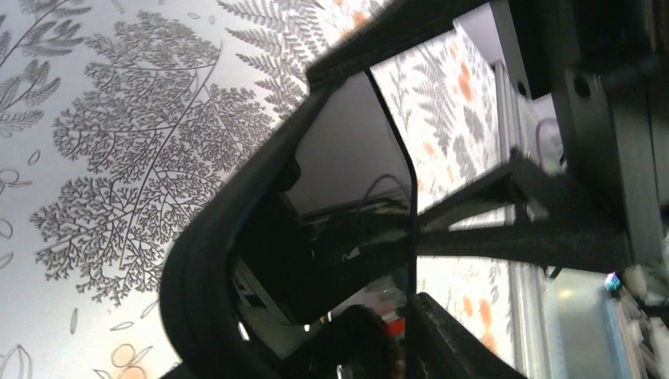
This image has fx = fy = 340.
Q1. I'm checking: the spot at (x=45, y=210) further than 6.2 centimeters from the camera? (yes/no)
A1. yes

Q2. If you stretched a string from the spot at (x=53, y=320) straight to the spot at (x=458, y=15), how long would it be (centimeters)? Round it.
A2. 17 centimeters

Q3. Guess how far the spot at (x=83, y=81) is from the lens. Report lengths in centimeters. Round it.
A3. 15 centimeters

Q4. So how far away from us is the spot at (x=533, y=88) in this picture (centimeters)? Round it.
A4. 13 centimeters

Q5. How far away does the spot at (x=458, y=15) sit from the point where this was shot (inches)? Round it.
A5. 4 inches

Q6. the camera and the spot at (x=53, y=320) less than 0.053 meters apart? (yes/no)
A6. no

